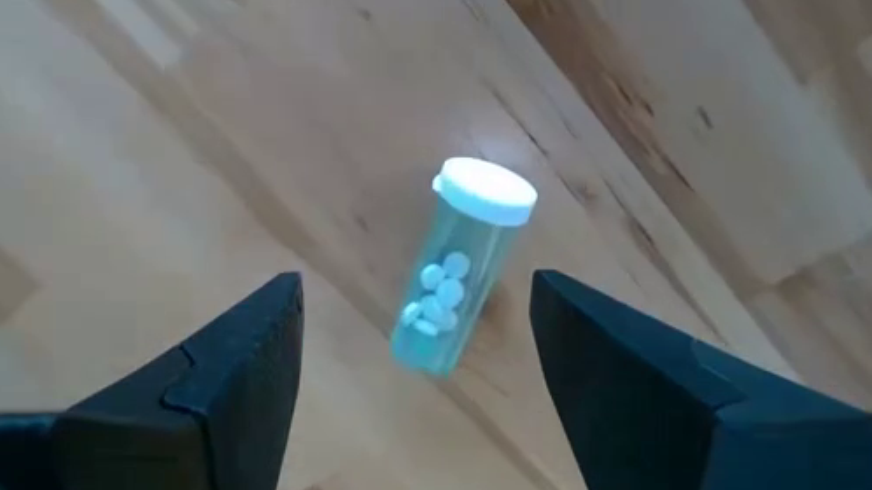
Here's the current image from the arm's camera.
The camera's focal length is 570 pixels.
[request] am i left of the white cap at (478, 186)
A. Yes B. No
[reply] A. Yes
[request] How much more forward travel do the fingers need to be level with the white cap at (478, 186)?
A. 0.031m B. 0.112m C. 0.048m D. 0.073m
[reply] C. 0.048m
